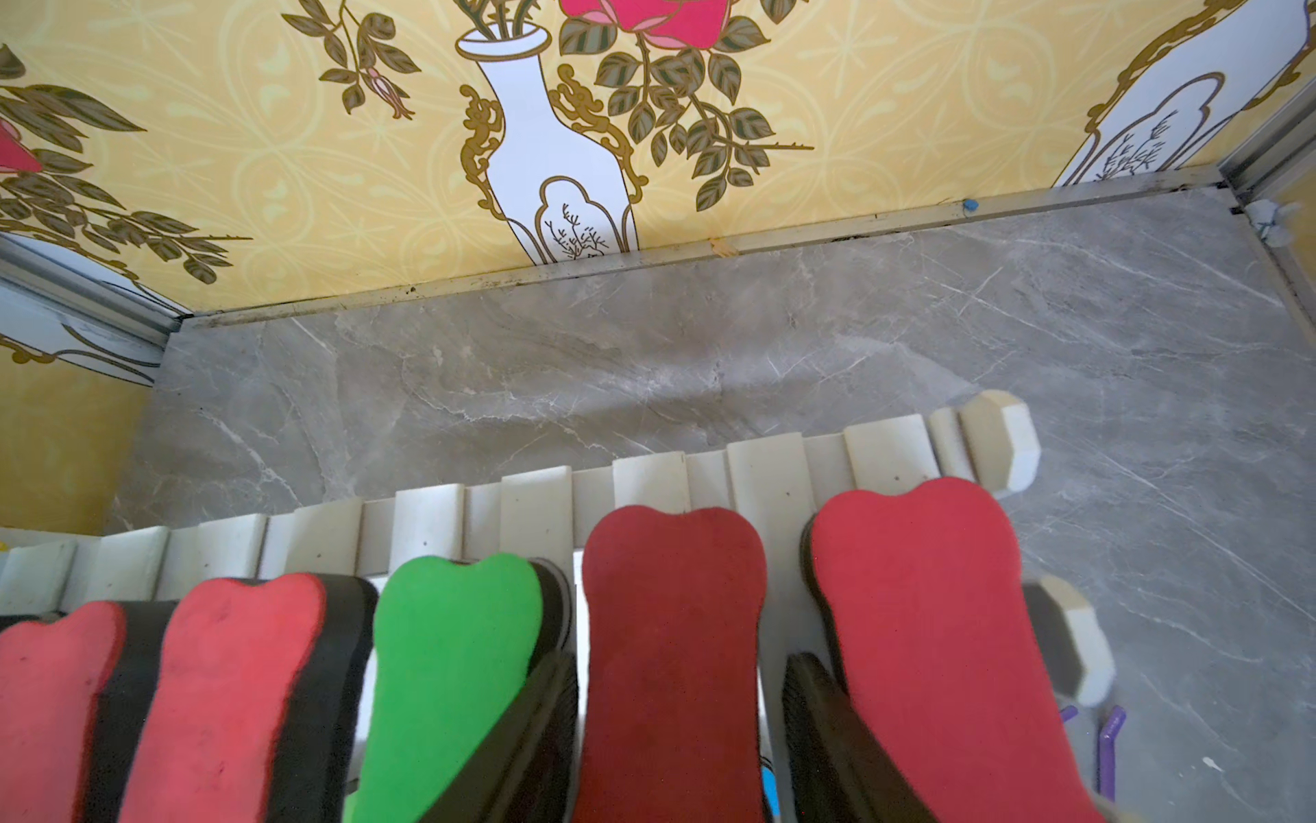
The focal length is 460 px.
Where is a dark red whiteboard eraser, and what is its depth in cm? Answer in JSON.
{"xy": [669, 614], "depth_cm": 9.1}
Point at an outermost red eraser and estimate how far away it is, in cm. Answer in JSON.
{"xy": [918, 627], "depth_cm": 8.5}
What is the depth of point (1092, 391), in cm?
39.1
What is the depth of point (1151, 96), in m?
0.395
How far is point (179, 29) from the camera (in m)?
0.306
